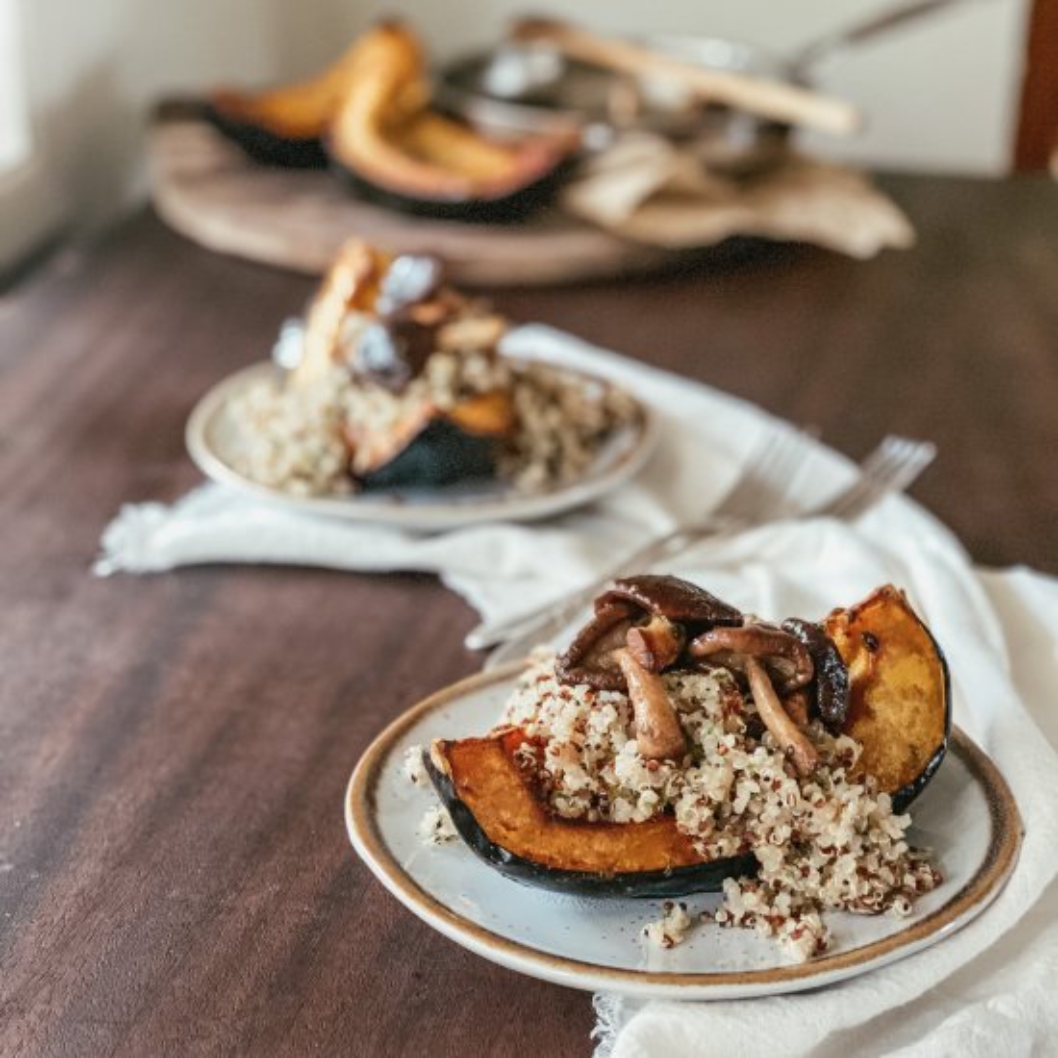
<question>real length of the second plate of food at (x=414, y=410)? (in cm) Round it.</question>
<answer>17</answer>
<question>the speckled stoneware plate at (x=618, y=924) or the second plate of food at (x=414, y=410) nearer to camera</question>
<answer>speckled stoneware plate</answer>
<question>Give me the longest visible dimension of the acorn squash half at (x=658, y=845). (in cm) Round it.</question>
<answer>14</answer>
<question>The speckled stoneware plate at (x=618, y=924), length end to end? (in cm) Round it.</question>
<answer>18</answer>
